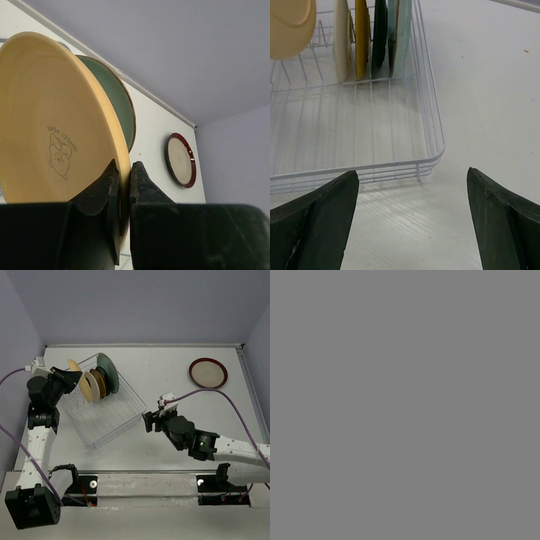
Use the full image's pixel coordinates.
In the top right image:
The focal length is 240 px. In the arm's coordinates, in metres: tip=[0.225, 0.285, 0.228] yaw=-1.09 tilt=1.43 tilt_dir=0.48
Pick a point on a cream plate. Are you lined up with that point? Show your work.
Cream plate: at (340, 38)
Going straight down, the gripper lands at: (428, 239)
Error right in the picture ~ -0.113 m
Error up in the picture ~ 0.253 m
Picture right, in the arm's axes = (cos(yaw), sin(yaw)) = (cos(-1.09), sin(-1.09)) = (0.462, -0.887)
Picture up, in the arm's axes = (-sin(yaw), cos(yaw)) = (0.887, 0.462)
Move = error right * picture right + error up * picture up = -0.113 * (0.462, -0.887) + 0.253 * (0.887, 0.462) = (0.172, 0.217) m
Target = tip + move = (0.225, 0.285) + (0.172, 0.217) = (0.397, 0.502) m
Length of the move = sqrt(0.172**2 + 0.217**2) = 0.277 m
Lined up (within 0.02 m)? 0.277 >= 0.02, so no
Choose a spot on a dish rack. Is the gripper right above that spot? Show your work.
Dish rack: at (429, 118)
Going straight down, the gripper lands at: (428, 239)
Error right in the picture ~ 0.007 m
Error up in the picture ~ 0.194 m
Picture right, in the arm's axes = (cos(yaw), sin(yaw)) = (cos(-1.09), sin(-1.09)) = (0.462, -0.887)
Picture up, in the arm's axes = (-sin(yaw), cos(yaw)) = (0.887, 0.462)
Move = error right * picture right + error up * picture up = 0.007 * (0.462, -0.887) + 0.194 * (0.887, 0.462) = (0.175, 0.083) m
Target = tip + move = (0.225, 0.285) + (0.175, 0.083) = (0.400, 0.368) m
Length of the move = sqrt(0.175**2 + 0.083**2) = 0.194 m
Lined up (within 0.02 m)? 0.194 >= 0.02, so no
